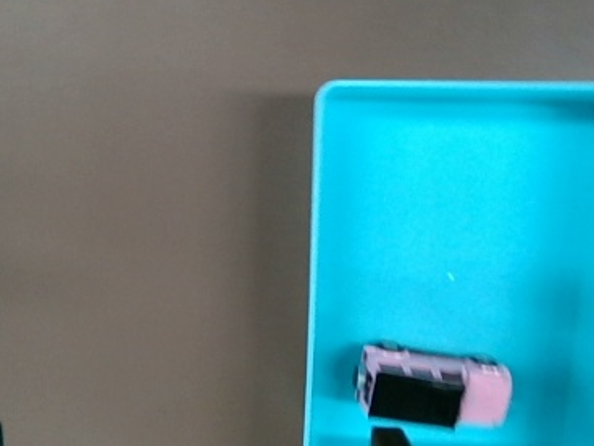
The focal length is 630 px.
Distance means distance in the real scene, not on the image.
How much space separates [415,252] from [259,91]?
0.19 m

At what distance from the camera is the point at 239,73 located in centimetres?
50.3

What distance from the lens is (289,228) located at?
1.739ft

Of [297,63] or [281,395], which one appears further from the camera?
[281,395]

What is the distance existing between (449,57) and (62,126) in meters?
0.32

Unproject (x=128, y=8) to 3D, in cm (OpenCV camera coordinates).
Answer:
(-13.7, -17.3, 49.1)

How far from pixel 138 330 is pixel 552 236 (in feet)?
1.18

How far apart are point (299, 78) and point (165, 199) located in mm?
150

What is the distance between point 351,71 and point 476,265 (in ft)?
0.63

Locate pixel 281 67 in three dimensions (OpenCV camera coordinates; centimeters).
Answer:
(-1.3, -12.6, 50.3)

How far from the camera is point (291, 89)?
0.51 m

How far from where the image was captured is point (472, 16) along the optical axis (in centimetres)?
50.0

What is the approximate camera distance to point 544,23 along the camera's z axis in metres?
0.50

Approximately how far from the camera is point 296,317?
0.55m

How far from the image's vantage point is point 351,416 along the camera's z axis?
0.56m

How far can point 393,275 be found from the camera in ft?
1.77

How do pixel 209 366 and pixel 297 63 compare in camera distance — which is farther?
pixel 209 366

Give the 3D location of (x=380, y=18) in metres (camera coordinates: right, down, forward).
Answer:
(0.065, -0.161, 0.498)

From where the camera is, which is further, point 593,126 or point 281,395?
point 281,395

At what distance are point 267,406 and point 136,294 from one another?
154 millimetres

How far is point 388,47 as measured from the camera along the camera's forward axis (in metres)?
0.50
